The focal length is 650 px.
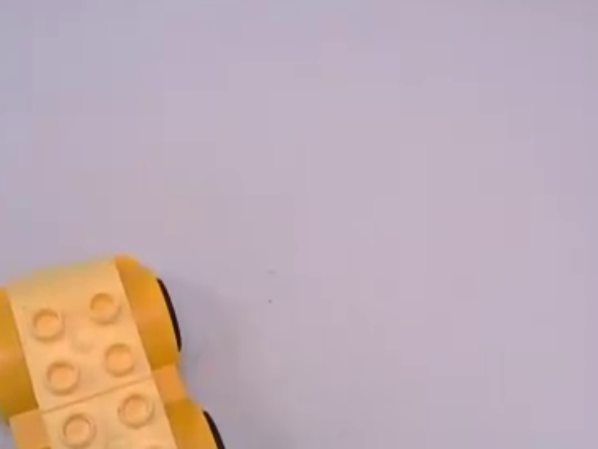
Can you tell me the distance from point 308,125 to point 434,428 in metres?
0.139

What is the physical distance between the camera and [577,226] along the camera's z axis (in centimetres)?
30.0

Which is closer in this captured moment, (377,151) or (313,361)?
(313,361)

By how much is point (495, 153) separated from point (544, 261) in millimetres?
58

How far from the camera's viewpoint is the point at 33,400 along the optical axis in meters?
0.186

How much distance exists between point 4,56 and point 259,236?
0.418 ft

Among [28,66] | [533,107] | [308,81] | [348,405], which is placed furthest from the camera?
[533,107]

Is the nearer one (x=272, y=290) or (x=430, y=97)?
(x=272, y=290)

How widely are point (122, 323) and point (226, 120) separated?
0.118 metres

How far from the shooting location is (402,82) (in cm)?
31.3

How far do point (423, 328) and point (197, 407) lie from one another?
102 millimetres

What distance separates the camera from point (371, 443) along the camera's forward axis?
230 millimetres

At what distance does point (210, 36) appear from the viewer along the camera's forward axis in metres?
0.298

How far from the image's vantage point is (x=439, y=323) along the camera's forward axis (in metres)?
0.260

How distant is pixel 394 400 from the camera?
0.788 feet

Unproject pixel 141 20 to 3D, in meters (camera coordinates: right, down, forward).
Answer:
(-0.070, -0.090, 0.293)

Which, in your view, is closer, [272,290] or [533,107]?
[272,290]

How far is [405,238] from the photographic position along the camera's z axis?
274mm

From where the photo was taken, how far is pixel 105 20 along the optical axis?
0.287 metres

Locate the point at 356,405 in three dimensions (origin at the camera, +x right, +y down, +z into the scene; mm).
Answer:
(21, 67, 236)

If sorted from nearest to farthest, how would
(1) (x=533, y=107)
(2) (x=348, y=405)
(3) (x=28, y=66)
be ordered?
(2) (x=348, y=405) → (3) (x=28, y=66) → (1) (x=533, y=107)

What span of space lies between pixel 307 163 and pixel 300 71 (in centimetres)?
5.0

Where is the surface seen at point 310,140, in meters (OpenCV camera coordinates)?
(0.005, -0.037, 0.285)
